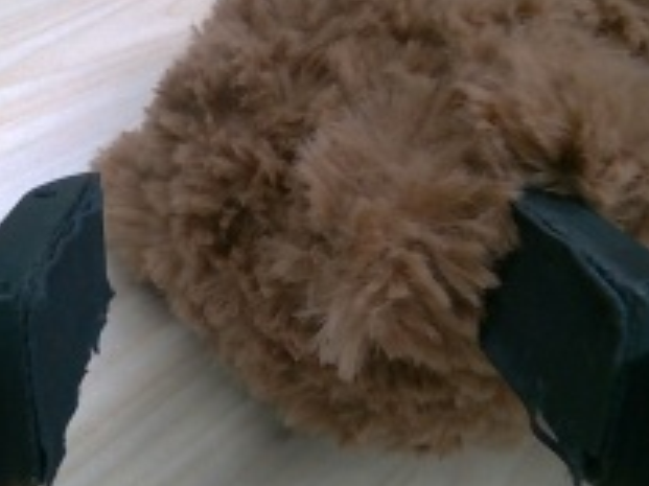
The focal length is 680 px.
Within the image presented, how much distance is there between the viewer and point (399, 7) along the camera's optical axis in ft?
0.338

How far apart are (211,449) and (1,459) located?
10.1 cm

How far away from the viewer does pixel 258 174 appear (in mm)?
122

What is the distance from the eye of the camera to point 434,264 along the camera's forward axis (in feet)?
0.319

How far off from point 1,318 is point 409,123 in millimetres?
60

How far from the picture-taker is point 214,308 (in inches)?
5.88

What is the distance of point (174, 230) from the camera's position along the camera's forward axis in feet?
0.492

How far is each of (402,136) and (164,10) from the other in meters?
0.163

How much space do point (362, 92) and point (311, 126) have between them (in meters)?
0.011

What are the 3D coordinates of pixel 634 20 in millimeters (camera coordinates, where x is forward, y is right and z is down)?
(98, 42, -31)

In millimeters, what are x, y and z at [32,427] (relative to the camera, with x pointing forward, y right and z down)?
(74, -33, 21)

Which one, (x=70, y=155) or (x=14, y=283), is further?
(x=70, y=155)

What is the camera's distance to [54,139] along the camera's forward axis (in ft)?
0.632

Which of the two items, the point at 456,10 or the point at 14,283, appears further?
the point at 456,10

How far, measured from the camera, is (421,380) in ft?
0.392

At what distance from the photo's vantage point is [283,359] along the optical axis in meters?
0.141

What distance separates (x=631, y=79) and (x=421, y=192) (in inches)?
1.23

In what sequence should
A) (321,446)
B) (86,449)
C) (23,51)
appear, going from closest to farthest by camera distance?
(86,449) → (321,446) → (23,51)

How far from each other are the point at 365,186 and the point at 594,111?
1.22 inches

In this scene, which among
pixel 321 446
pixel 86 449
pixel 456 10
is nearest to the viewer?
pixel 456 10

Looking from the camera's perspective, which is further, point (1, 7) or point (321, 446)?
point (1, 7)

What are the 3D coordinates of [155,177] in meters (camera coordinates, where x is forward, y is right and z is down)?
(0.156, -0.040, -0.015)

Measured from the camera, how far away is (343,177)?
0.100m
